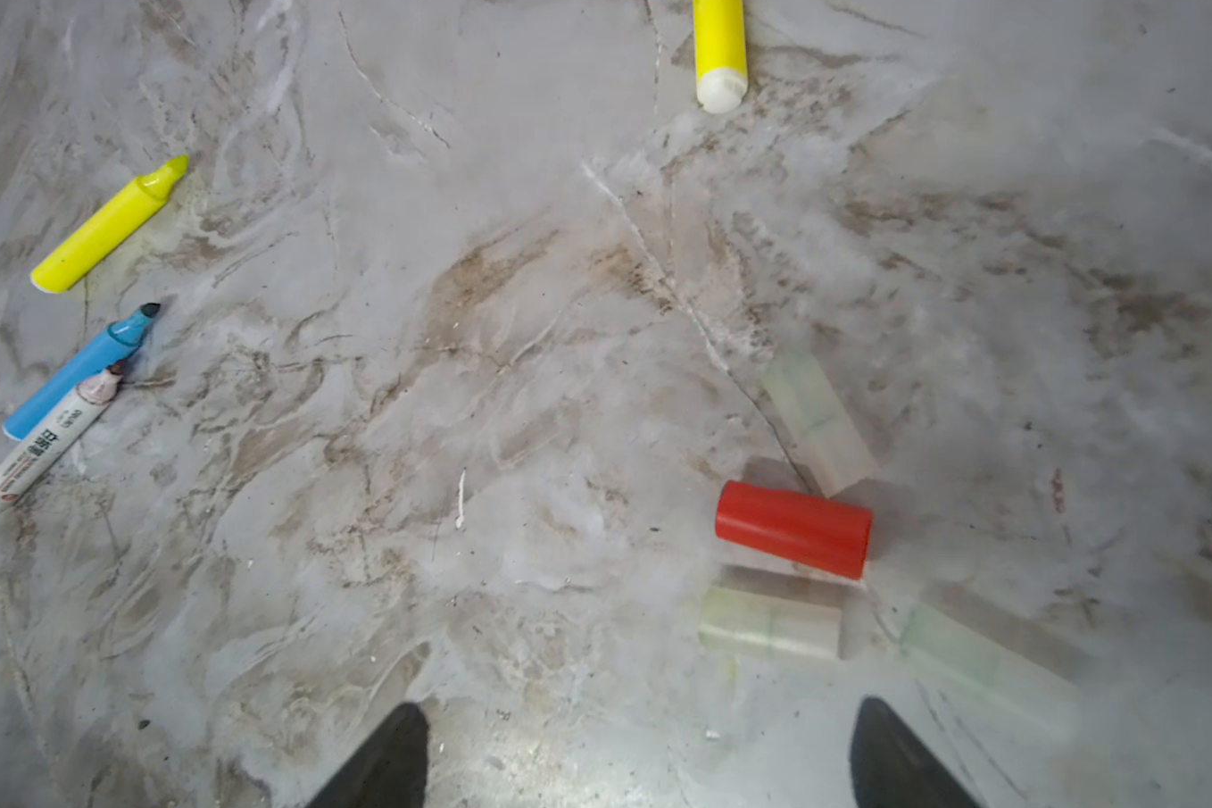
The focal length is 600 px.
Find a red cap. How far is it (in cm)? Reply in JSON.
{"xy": [809, 530], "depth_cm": 15.2}
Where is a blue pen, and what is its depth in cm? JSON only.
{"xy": [113, 344], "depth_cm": 28.9}
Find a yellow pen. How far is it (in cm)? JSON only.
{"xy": [144, 195], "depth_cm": 29.8}
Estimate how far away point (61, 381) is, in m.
0.299
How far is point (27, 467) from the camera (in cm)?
30.6
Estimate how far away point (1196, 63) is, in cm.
14.4
